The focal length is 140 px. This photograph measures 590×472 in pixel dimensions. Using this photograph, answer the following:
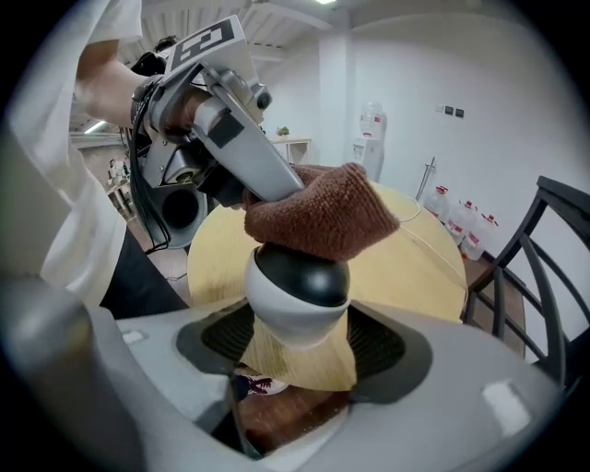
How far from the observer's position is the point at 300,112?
206.4cm

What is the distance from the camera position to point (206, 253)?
0.709ft

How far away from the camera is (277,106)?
7.879 feet

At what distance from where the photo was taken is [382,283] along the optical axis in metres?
0.164

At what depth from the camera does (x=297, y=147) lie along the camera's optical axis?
2.599m

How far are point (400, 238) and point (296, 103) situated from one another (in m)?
2.964

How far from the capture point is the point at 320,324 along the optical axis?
0.071 metres

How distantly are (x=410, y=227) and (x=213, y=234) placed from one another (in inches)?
16.31

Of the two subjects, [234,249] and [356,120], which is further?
[356,120]

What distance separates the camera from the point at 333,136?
5.730 ft

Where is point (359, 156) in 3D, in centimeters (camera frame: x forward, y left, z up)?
(144.6, -71.0, 89.9)

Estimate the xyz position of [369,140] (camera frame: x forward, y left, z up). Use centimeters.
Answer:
(128.1, -76.8, 101.7)

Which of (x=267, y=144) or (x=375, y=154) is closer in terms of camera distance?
(x=267, y=144)

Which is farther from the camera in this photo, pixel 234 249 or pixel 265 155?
pixel 234 249

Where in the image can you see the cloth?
(323, 218)

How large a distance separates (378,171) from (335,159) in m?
0.674

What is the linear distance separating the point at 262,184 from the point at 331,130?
2242mm

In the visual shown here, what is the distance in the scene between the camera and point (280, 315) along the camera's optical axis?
6.9 cm
